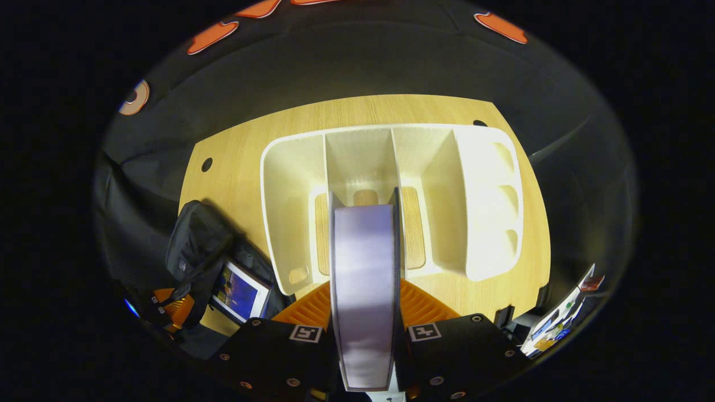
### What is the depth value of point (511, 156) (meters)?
It's 0.182 meters away.

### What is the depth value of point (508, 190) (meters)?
It's 0.184 meters away.

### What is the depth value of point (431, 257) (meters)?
It's 0.314 meters away.

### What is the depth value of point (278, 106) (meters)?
It's 0.437 meters away.

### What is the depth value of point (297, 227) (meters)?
It's 0.316 meters away.

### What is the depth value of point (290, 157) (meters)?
It's 0.249 meters away.

